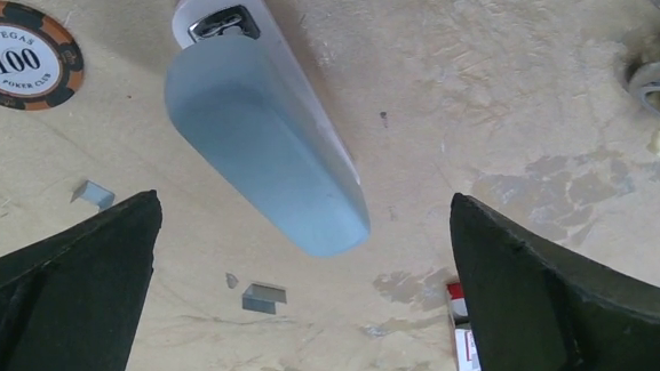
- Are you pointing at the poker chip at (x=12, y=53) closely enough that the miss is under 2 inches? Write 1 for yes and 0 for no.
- 0
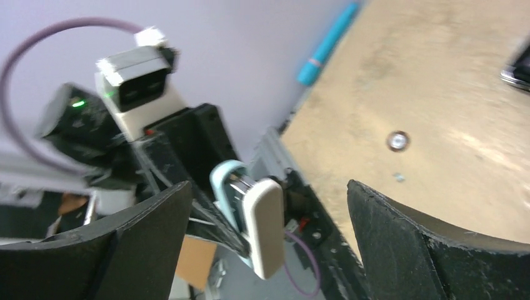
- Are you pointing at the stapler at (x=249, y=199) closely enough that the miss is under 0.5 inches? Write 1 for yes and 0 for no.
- 0
